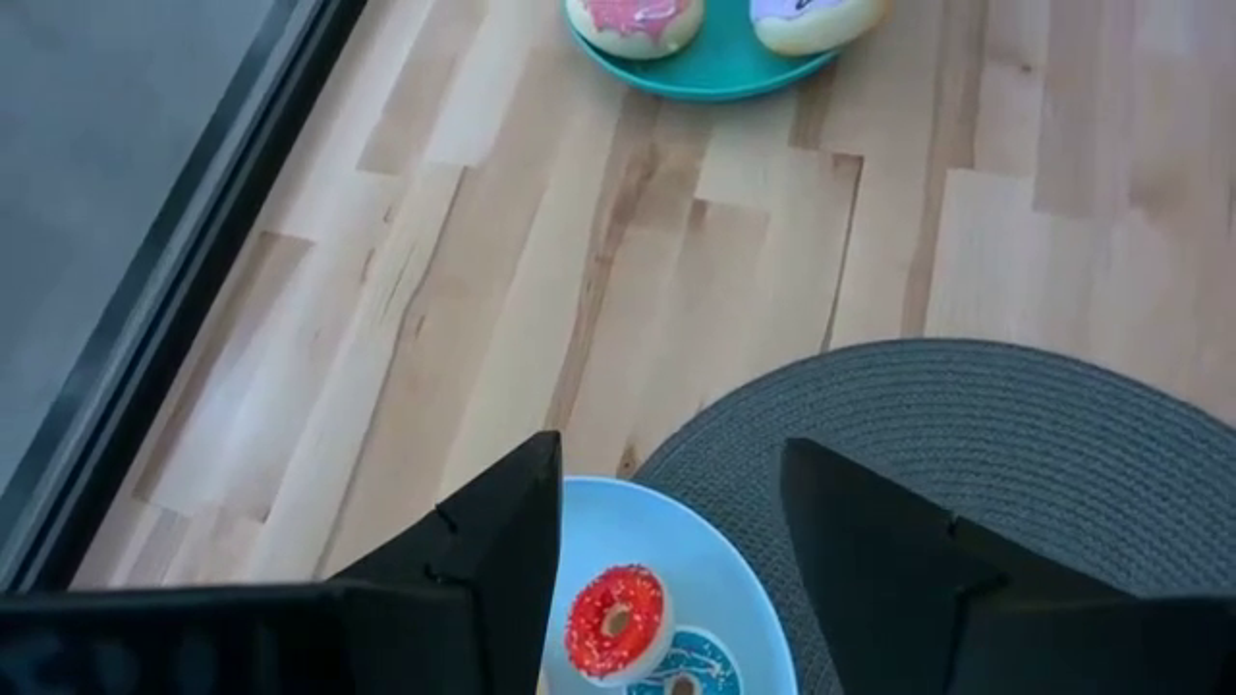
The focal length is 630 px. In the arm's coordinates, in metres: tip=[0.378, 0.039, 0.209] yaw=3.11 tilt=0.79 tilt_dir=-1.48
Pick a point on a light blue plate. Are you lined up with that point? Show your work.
Light blue plate: at (744, 618)
Where the gripper would land, going straight down: (702, 572)
Offset right in the image ≈ 0.017 m
Offset up in the image ≈ -0.019 m
Image right, in the arm's axes = (cos(yaw), sin(yaw)) = (cos(3.11), sin(3.11)) = (-1.000, 0.032)
Image up, in the arm's axes = (-sin(yaw), cos(yaw)) = (-0.032, -1.000)
Move = offset right × image right + offset up × image up = 0.017 × (-1.000, 0.032) + (-0.019) × (-0.032, -1.000) = (-0.016, 0.020) m
Target = tip + move = (0.378, 0.039) + (-0.016, 0.020) = (0.362, 0.059) m
Distance to move = √((-0.016)² + 0.020²) = 0.026 m
Lined up (within 0.02 m)? 0.026 ≥ 0.02, so no
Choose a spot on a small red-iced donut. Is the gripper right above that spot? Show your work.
Small red-iced donut: at (617, 618)
Where the gripper would land, going straight down: (702, 572)
Offset right in the image ≈ -0.036 m
Offset up in the image ≈ -0.019 m
Image right, in the arm's axes = (cos(yaw), sin(yaw)) = (cos(3.11), sin(3.11)) = (-1.000, 0.032)
Image up, in the arm's axes = (-sin(yaw), cos(yaw)) = (-0.032, -1.000)
Move = offset right × image right + offset up × image up = -0.036 × (-1.000, 0.032) + (-0.019) × (-0.032, -1.000) = (0.037, 0.018) m
Target = tip + move = (0.378, 0.039) + (0.037, 0.018) = (0.415, 0.057) m
Distance to move = √(0.037² + 0.018²) = 0.041 m
Lined up (within 0.02 m)? 0.041 ≥ 0.02, so no
